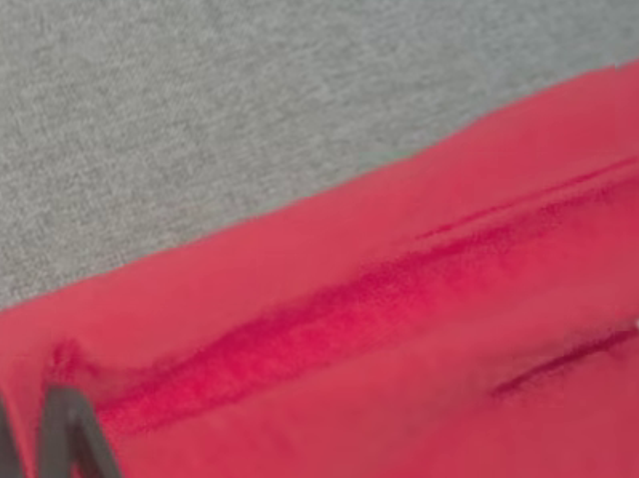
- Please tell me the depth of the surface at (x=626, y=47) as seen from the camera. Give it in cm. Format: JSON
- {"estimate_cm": 21.7}
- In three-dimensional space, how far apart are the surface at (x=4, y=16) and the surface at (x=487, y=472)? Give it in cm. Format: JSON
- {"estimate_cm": 13.4}
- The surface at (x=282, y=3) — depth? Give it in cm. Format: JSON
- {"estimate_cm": 18.8}
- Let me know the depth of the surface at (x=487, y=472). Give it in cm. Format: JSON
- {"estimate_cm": 16.4}
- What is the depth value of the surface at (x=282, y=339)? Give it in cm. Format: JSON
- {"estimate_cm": 15.7}
